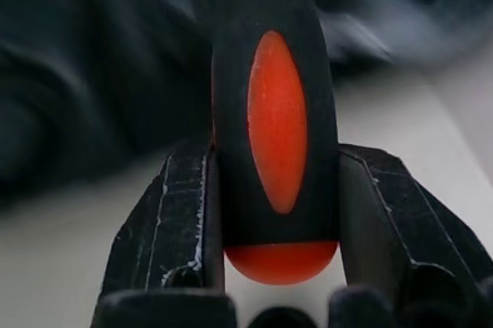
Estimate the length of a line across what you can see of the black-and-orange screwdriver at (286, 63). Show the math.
Actual span ≈ 2.4 cm
Endpoints: (213, 65), (327, 62)
Span in the image = √((327 - 213)² + (65 - 62)²) = 114 px
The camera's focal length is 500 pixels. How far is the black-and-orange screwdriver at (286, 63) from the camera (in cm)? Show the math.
Distance from the camera = focal length · actual span / span in the image = 500 · 2.4 / 114 = 10.5 cm
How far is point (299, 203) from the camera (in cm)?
9.5
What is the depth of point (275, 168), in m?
0.096
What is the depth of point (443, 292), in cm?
6.3
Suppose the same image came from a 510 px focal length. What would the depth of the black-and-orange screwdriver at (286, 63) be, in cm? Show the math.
Distance from the camera = focal length · actual span / span in the image = 510 · 2.4 / 114 = 10.7 cm
